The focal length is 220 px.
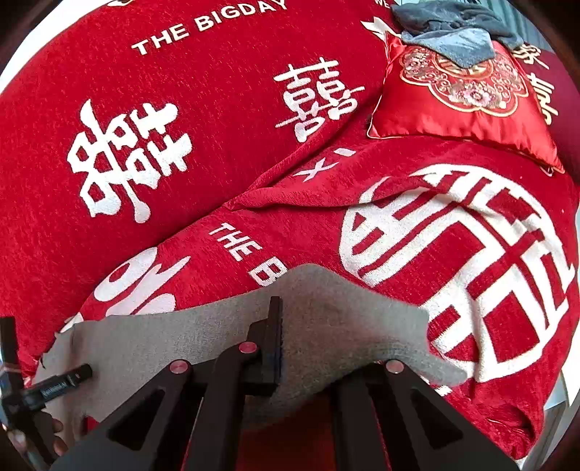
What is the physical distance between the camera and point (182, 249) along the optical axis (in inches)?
10.96

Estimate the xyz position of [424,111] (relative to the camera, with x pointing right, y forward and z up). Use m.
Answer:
(0.222, 0.251, 0.214)

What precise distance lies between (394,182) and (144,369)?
28.5cm

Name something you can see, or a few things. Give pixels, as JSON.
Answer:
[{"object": "grey garment", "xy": [344, 326]}]

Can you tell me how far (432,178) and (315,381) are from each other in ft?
0.644

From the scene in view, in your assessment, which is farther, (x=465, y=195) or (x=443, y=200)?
(x=443, y=200)

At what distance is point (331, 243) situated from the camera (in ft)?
0.718

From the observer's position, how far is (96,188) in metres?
0.209

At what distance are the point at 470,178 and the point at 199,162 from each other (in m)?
0.323

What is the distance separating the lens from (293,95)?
0.288 m

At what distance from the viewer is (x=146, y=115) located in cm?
21.6

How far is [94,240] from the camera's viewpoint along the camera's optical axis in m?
0.231

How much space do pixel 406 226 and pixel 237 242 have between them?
0.185 metres

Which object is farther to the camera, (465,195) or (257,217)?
(257,217)

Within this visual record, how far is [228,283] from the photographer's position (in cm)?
21.1

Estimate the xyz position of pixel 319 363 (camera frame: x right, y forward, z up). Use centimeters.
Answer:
(1.4, 7.8, -4.6)

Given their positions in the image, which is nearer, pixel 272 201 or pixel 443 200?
pixel 443 200

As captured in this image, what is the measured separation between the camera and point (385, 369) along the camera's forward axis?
0.221ft
